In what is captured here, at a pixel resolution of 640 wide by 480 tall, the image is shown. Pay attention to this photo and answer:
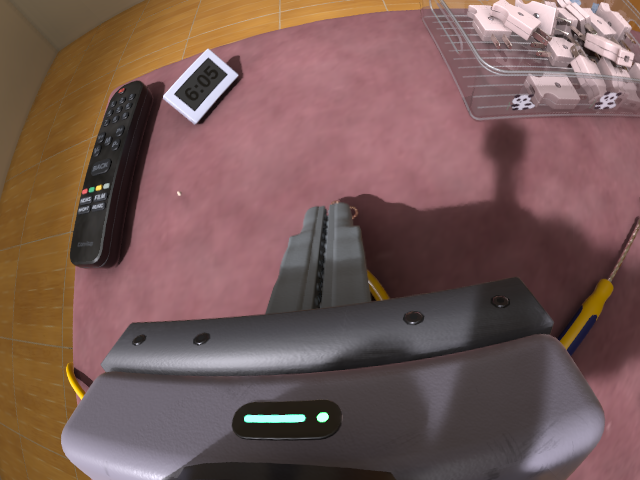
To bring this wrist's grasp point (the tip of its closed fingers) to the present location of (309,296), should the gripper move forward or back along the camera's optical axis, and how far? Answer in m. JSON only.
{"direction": "back", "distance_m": 0.083}

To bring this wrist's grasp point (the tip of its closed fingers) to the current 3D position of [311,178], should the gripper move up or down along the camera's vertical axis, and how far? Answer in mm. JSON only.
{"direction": "up", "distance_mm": 34}

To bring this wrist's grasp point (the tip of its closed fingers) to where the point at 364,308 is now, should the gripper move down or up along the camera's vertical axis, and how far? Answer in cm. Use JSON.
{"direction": "down", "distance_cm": 2.5}

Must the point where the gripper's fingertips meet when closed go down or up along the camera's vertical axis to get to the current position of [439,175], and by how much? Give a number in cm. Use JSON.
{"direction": "up", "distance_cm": 3.5}

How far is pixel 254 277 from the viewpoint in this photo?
0.681ft

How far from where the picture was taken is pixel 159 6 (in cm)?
127.6

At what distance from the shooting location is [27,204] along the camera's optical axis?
1.022 m

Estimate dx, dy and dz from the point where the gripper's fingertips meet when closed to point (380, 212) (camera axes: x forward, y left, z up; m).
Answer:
(0.021, -0.033, 0.009)

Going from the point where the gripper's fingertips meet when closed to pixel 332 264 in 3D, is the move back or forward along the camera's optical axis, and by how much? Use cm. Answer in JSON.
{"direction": "back", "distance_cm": 6.7}

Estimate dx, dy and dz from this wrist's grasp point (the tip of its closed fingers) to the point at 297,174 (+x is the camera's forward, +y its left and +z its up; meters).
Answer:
(0.039, 0.022, 0.037)

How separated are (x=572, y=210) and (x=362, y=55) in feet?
0.698

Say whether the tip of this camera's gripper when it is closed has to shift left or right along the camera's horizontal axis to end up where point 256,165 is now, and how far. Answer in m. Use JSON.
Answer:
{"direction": "left", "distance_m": 0.053}

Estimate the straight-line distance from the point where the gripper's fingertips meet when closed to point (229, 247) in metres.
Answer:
0.077

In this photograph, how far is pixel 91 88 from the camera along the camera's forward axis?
1152 millimetres

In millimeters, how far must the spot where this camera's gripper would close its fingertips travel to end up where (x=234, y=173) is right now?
95

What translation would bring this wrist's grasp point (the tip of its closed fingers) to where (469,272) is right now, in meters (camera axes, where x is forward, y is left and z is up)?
(0.000, -0.087, -0.030)

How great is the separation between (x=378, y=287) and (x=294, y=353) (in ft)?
0.399

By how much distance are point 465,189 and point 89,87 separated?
5.586 ft

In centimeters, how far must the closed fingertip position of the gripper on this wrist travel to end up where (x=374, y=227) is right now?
3.4

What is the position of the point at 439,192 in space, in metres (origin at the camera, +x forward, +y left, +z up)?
(0.204, -0.080, 0.032)
